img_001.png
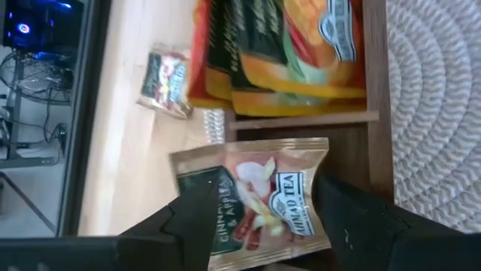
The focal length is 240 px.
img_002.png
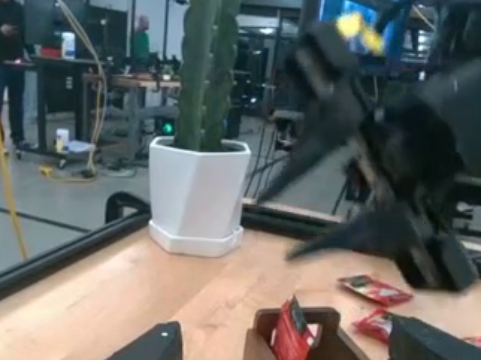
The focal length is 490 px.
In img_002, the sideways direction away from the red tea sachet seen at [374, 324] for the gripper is left.
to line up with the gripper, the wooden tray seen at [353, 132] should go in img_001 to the left.
